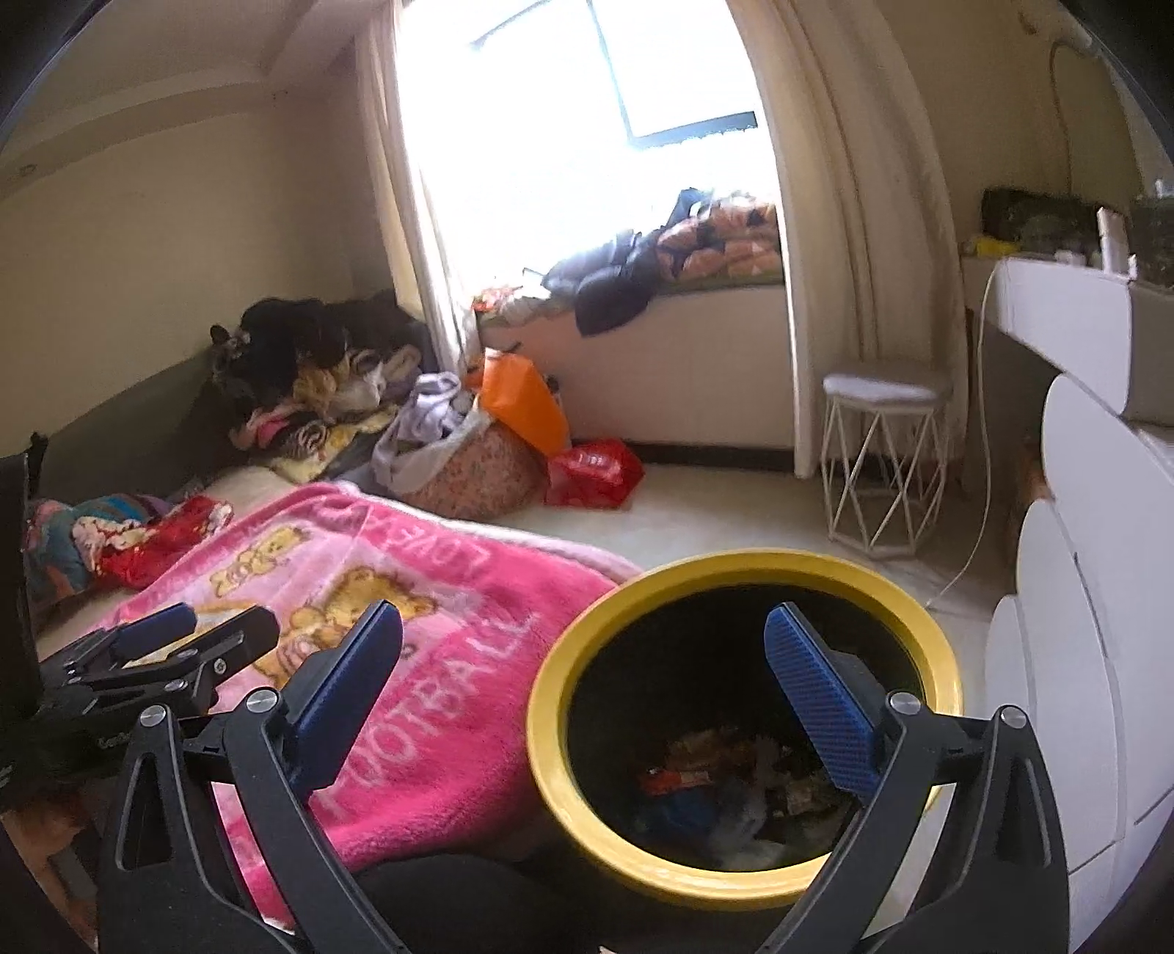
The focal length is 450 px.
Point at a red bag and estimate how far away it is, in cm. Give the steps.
Location: (594, 469)
Endpoints: (548, 470), (643, 476)
Apparent size = √((643 − 548)² + (476 − 470)²) = 95 px
Actual size ≈ 35.1 cm
Distance from the camera = focal length × actual size / apparent size = 450 × 35.1 / 95 = 166.3 cm
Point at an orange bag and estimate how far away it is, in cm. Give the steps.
Location: (521, 398)
Endpoints: (484, 366), (569, 437)
Apparent size = √((569 − 484)² + (437 − 366)²) = 111 px
Actual size ≈ 42.5 cm
Distance from the camera = focal length × actual size / apparent size = 450 × 42.5 / 111 = 172.3 cm
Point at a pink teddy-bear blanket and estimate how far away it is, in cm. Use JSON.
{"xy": [411, 588], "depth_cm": 45.5}
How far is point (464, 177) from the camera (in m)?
1.83
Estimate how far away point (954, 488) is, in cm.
108.8
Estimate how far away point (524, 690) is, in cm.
30.2
